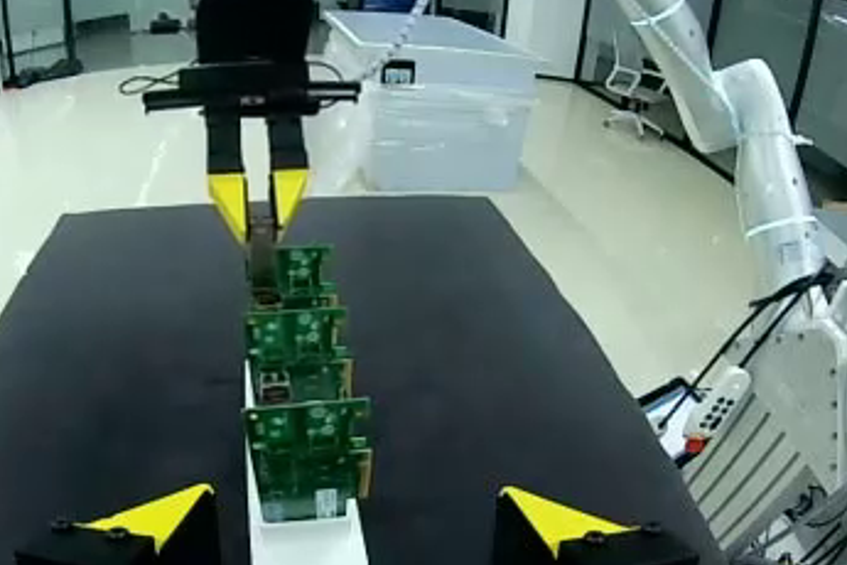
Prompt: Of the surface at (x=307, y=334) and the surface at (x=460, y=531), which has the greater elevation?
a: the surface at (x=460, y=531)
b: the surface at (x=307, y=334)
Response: b: the surface at (x=307, y=334)

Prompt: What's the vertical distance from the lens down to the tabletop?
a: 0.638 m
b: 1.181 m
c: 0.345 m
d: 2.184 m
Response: c: 0.345 m

